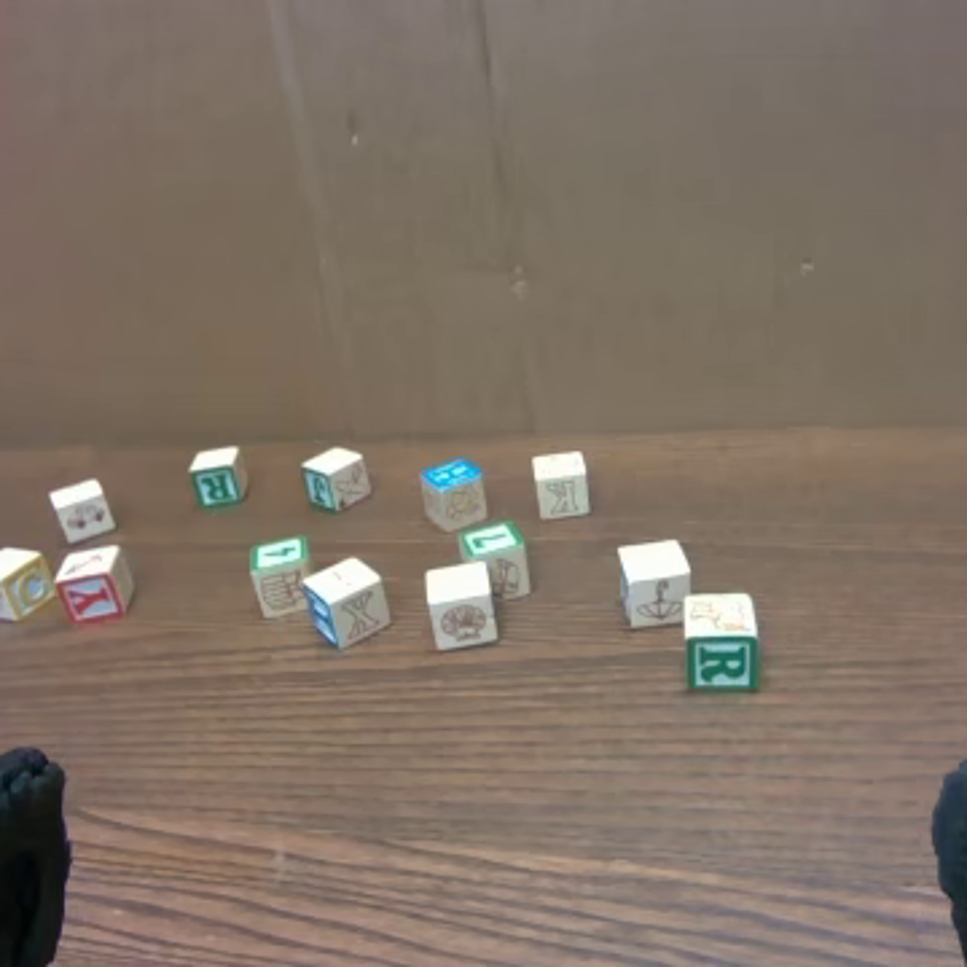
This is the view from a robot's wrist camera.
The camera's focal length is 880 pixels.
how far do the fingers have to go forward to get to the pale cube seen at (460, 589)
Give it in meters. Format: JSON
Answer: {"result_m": 0.28}
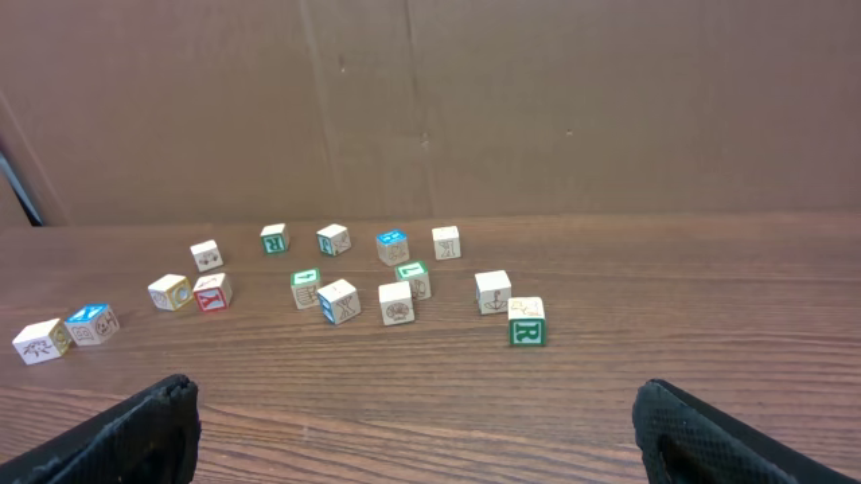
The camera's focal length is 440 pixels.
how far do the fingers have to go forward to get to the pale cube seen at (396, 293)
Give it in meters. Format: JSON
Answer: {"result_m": 0.28}
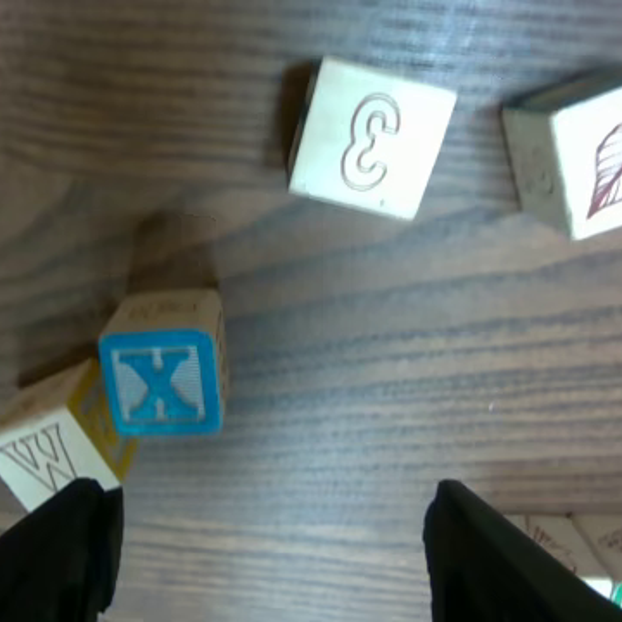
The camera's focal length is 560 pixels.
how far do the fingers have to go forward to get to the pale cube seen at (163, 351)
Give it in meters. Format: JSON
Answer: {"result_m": 0.05}
